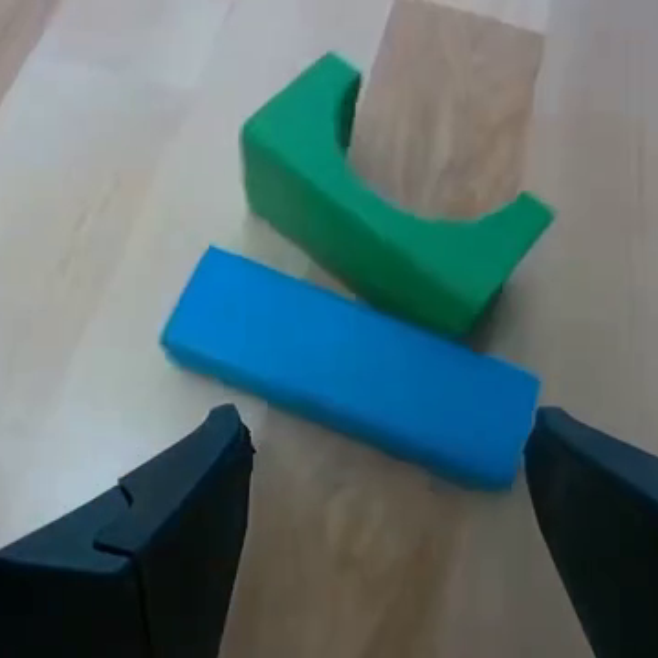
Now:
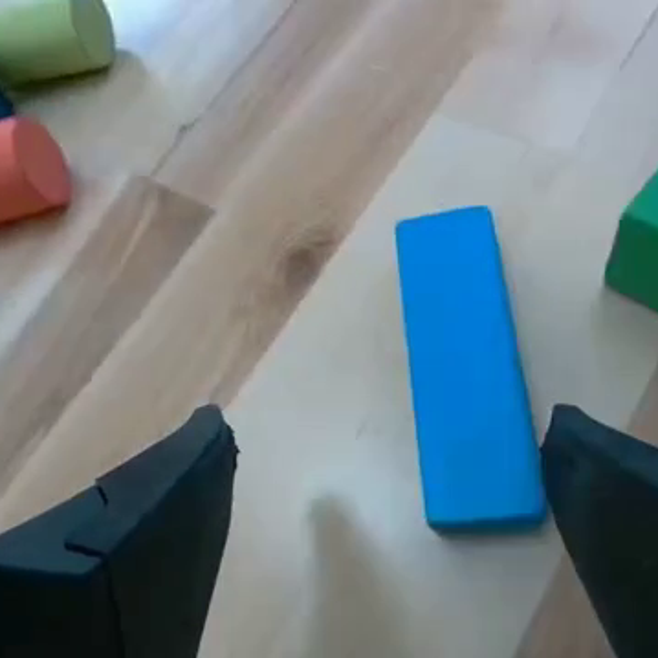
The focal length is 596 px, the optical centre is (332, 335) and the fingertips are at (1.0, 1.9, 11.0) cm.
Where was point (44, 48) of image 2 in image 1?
out of view
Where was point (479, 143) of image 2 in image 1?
[95, 80]
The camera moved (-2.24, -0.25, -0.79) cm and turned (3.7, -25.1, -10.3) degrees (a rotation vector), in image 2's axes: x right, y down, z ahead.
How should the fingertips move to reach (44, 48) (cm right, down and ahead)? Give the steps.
In image 1: out of view, so can't triangulate
Depth by eye ~ 21.8 cm
Right of the camera = (x - centre x) * depth / focal length = (44 - 332) * 21.8 / 596 = -10.5 cm
Down from the camera = (y - centre y) * depth / focal length = (48 - 335) * 21.8 / 596 = -10.5 cm
Offset = (right, down, depth) - fingertips = (-10.5, -10.5, 21.8) - (1.0, 1.9, 11.0) = (-11.5, -12.4, 10.8) cm
Between the fingers? no
